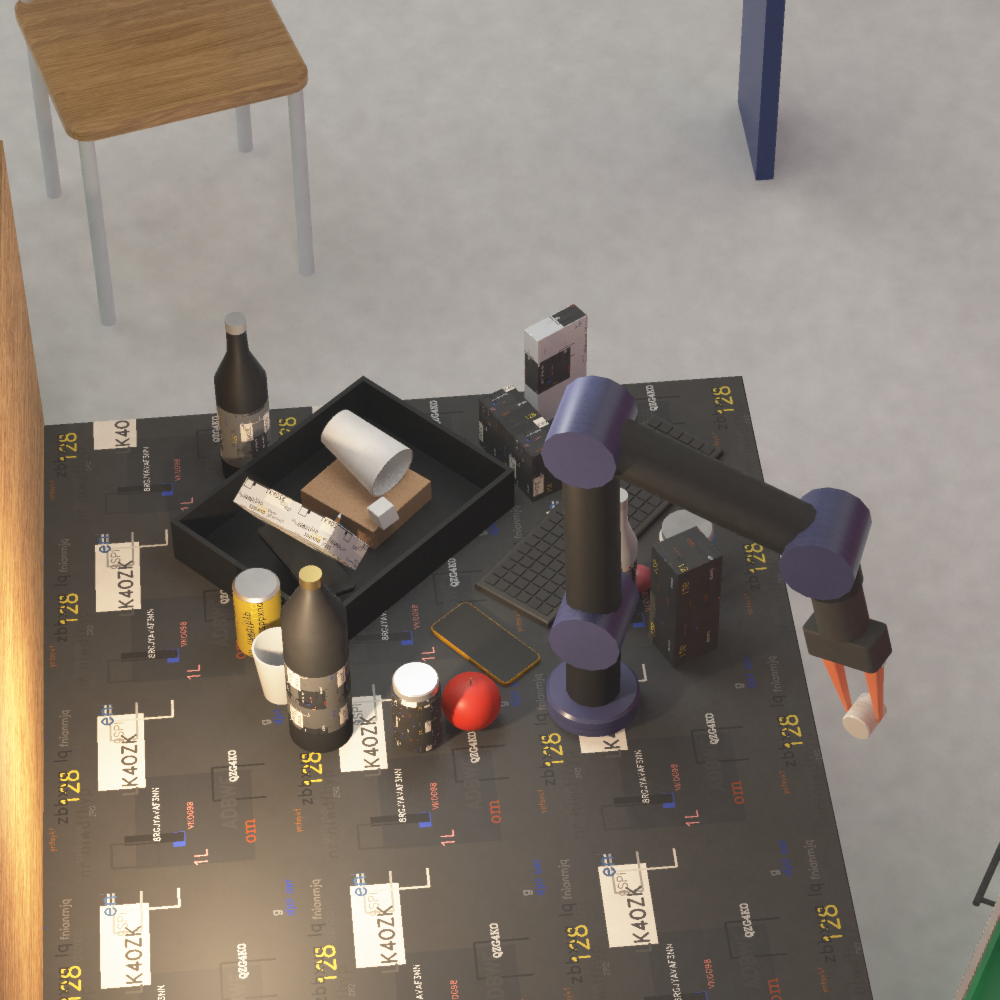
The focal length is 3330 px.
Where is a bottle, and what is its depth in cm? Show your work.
Pixel: (317, 665)
Endpoints: (284, 661), (348, 657)
Apparent span = sqrt((348 - 284)^2 + (661 - 657)^2) = 64 px
True span ≈ 8.5 cm
Distance = focal length * true span / apparent span = 3330 * 8.5 / 64 = 442.3 cm
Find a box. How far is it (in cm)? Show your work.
Pixel: (685, 596)
Endpoints: (650, 595), (719, 598)
Apparent span = sqrt((719 - 650)^2 + (598 - 595)^2) = 69 px
True span ≈ 9.6 cm
Distance = focal length * true span / apparent span = 3330 * 9.6 / 69 = 463.3 cm
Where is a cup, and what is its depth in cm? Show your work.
Pixel: (367, 452)
Endpoints: (335, 415), (399, 480)
Apparent span = sqrt((399 - 335)^2 + (480 - 415)^2) = 91 px
True span ≈ 13.4 cm
Distance = focal length * true span / apparent span = 3330 * 13.4 / 91 = 490.4 cm
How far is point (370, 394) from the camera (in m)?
4.95
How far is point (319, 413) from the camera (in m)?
4.90
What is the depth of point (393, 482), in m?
4.83
